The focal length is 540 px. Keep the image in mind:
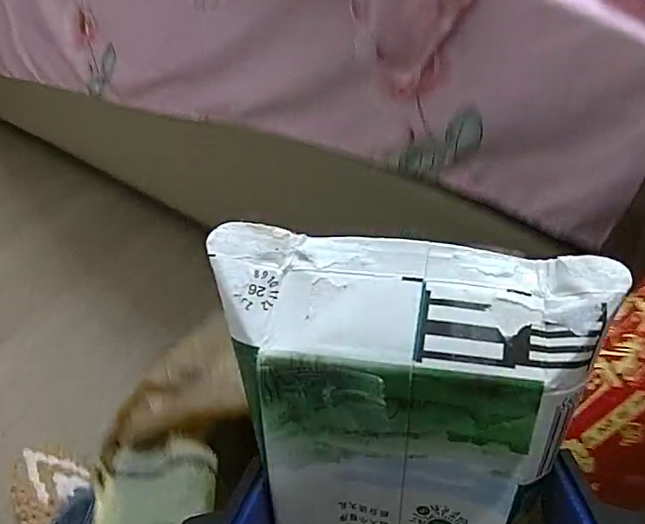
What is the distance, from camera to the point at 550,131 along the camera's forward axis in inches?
20.48

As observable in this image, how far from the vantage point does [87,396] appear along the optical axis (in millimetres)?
698

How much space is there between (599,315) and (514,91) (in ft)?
1.623

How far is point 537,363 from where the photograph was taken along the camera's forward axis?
0.086 m

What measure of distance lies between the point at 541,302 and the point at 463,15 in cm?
50.2

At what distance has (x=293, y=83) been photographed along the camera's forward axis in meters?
0.658

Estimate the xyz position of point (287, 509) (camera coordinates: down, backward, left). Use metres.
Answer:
(0.051, -0.104, 0.009)

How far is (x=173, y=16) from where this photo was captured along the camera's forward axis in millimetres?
698

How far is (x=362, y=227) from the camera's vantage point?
0.727 m

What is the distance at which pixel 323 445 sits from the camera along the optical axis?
0.324 ft

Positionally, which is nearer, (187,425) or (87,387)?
(187,425)

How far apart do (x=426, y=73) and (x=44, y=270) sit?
693mm

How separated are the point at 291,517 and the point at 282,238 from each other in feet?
0.192

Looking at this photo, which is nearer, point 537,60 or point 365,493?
point 365,493

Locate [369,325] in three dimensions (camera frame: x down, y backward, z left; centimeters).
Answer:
(1.1, -9.5, -0.8)

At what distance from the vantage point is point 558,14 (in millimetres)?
454

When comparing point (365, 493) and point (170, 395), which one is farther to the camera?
point (170, 395)

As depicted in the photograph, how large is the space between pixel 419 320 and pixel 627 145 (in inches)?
19.77

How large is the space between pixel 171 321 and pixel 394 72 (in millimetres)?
497

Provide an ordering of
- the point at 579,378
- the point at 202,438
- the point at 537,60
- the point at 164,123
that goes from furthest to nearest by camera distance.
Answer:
the point at 164,123 → the point at 537,60 → the point at 202,438 → the point at 579,378

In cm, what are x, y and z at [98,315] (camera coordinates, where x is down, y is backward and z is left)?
(7.3, -79.9, 35.8)

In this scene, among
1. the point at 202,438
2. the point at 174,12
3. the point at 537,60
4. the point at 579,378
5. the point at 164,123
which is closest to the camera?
the point at 579,378

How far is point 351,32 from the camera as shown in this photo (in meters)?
0.578
